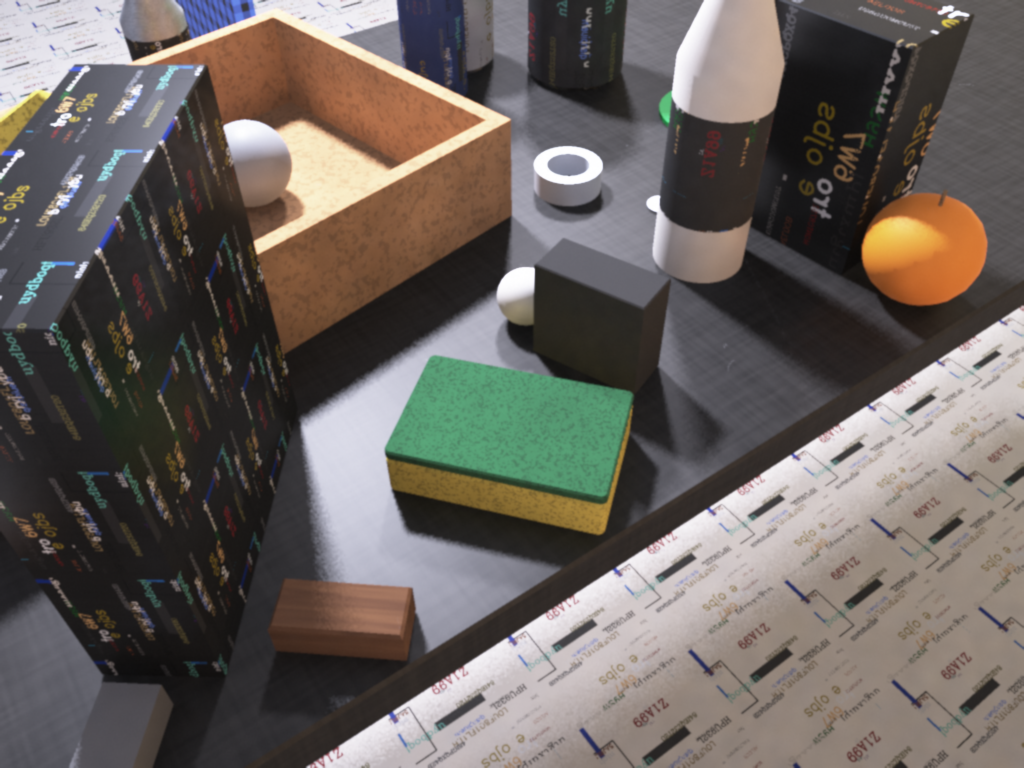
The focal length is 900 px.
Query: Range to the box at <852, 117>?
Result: 0.528 m
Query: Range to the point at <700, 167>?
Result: 0.529 m
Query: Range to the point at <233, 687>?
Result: 0.393 m
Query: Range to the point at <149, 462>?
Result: 0.315 m
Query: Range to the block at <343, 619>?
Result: 0.392 m
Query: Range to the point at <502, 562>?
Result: 0.437 m
